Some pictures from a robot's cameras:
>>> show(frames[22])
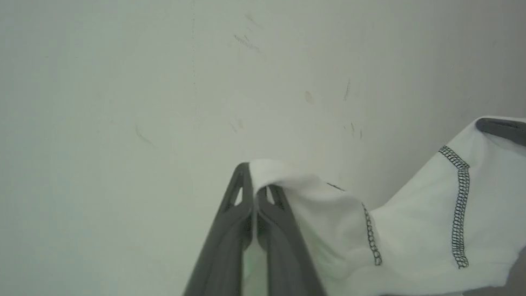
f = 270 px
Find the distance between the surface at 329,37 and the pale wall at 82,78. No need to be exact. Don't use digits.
Twenty-six centimetres.
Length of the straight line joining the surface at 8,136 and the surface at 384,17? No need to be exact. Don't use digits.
Forty-two centimetres.
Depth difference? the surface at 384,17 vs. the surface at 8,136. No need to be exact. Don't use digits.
Eleven centimetres.
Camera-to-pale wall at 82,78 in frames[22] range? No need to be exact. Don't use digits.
Twenty-three centimetres.
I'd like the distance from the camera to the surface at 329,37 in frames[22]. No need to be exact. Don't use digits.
Thirty-one centimetres.
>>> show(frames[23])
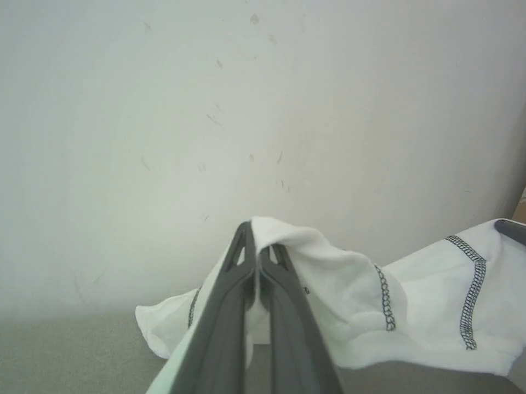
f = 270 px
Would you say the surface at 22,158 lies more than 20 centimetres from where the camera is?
Yep.
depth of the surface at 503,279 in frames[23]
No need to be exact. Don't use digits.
Twenty-one centimetres.
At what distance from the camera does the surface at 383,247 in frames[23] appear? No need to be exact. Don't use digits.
Seventy-six centimetres.
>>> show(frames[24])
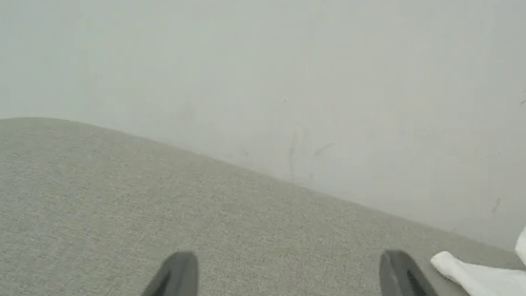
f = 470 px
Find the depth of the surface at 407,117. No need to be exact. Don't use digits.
Fifty-four centimetres.
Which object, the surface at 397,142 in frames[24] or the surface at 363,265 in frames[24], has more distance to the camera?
The surface at 397,142 in frames[24].
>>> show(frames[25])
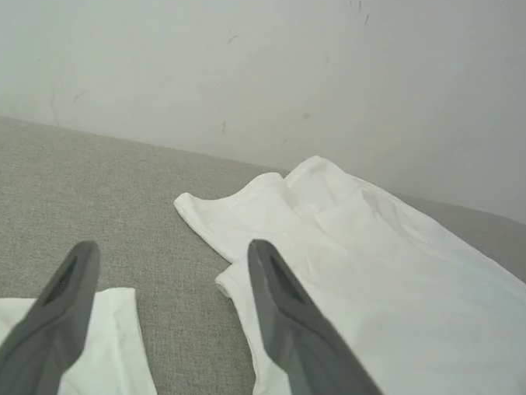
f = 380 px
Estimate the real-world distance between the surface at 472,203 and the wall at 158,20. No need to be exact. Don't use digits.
Seventy centimetres.
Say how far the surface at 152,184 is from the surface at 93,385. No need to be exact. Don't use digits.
Twenty-one centimetres.
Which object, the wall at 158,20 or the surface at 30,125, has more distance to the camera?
The wall at 158,20.
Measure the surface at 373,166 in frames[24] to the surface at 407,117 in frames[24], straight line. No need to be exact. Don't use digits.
Eight centimetres.
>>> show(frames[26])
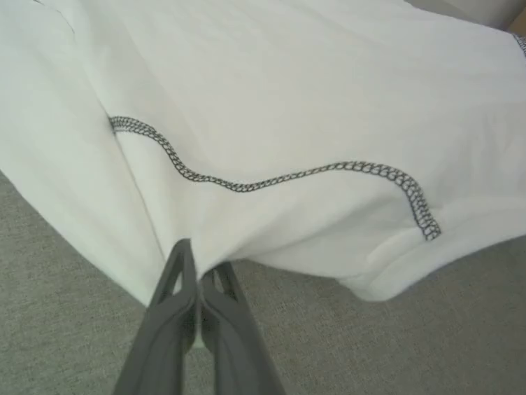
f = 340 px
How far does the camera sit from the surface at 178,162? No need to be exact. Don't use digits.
Eighteen centimetres.
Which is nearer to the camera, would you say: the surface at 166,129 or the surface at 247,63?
The surface at 166,129.
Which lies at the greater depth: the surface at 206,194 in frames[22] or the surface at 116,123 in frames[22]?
The surface at 206,194 in frames[22].
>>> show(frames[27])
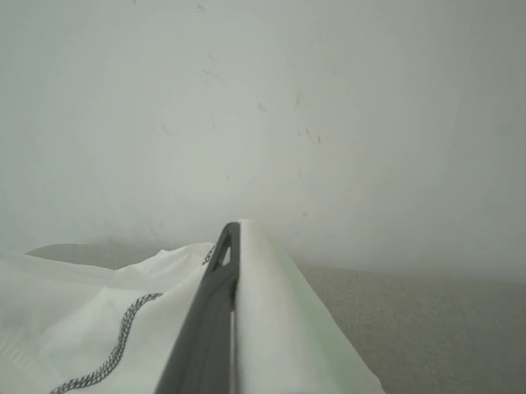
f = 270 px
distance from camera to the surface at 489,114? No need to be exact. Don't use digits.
Forty centimetres.
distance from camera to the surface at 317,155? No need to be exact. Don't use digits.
Forty-eight centimetres.
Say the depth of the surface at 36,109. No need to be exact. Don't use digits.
Fifty-nine centimetres.
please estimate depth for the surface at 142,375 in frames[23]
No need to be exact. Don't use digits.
Thirty-two centimetres.
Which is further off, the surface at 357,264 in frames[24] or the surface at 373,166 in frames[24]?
The surface at 373,166 in frames[24].
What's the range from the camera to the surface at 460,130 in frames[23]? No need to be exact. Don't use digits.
Seventy-four centimetres.
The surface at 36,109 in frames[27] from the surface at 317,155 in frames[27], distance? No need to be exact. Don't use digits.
Sixty-five centimetres.
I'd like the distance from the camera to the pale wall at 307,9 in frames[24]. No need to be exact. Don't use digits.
Fifty-three centimetres.
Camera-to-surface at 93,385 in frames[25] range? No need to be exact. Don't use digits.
Seventeen centimetres.
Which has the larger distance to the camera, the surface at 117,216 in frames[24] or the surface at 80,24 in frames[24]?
The surface at 80,24 in frames[24].
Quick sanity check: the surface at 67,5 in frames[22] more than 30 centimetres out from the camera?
Nope.
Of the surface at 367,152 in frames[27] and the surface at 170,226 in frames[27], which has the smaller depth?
The surface at 367,152 in frames[27].
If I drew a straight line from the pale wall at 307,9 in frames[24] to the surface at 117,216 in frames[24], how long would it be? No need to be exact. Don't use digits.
Thirty-one centimetres.
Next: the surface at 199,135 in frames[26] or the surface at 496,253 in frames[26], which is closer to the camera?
The surface at 199,135 in frames[26].
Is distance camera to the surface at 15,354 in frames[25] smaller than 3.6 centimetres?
Nope.
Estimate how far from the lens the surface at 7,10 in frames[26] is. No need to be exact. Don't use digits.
Twenty-four centimetres.
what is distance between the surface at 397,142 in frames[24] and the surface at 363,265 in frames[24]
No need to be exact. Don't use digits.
Twenty-five centimetres.
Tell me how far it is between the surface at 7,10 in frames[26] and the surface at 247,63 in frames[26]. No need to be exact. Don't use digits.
Twenty centimetres.
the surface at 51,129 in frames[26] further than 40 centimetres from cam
Nope.
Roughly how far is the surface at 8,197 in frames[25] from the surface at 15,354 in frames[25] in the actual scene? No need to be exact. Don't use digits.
Twenty-five centimetres.
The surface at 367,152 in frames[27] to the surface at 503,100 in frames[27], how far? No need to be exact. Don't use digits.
Nineteen centimetres.
